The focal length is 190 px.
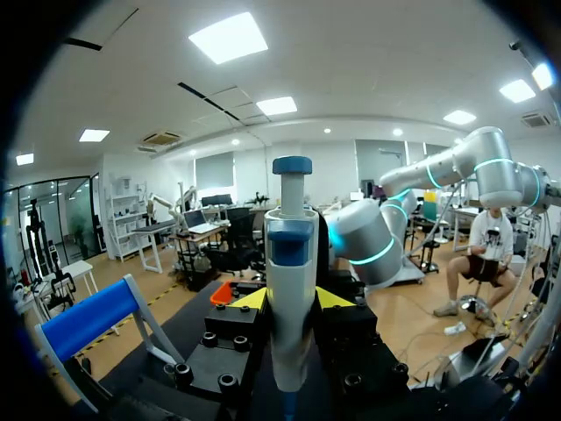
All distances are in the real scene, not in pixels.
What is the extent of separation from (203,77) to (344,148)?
4.224 metres

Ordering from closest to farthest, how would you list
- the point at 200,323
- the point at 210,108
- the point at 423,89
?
the point at 200,323 < the point at 423,89 < the point at 210,108

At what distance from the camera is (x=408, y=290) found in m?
1.705

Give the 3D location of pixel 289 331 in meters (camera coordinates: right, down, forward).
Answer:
(0.000, 0.064, 0.093)

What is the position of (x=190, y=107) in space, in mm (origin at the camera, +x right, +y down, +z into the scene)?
(-1549, -1761, 2231)

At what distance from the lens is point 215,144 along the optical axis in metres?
4.314

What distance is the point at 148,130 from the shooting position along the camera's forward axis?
2.496 meters

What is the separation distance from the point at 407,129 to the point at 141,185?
685.0cm

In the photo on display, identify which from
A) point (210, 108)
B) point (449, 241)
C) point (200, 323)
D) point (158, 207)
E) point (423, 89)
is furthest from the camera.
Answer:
point (158, 207)

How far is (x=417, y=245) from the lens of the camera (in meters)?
3.040

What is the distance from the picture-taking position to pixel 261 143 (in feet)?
16.307

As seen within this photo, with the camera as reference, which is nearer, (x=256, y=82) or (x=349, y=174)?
(x=256, y=82)

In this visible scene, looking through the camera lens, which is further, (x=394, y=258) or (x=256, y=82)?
(x=256, y=82)

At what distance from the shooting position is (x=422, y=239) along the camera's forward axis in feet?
10.838

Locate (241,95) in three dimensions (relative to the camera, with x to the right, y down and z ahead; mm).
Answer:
(-704, -1832, 2233)

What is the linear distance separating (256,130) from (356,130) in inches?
92.67

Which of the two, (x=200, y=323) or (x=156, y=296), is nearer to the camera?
(x=200, y=323)

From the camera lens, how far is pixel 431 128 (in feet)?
9.670

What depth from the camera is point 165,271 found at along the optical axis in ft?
8.488

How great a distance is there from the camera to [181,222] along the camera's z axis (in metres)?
2.566

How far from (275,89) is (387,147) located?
12.987 ft

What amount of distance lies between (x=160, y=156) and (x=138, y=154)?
2.286 ft

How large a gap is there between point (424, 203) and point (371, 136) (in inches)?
122.71
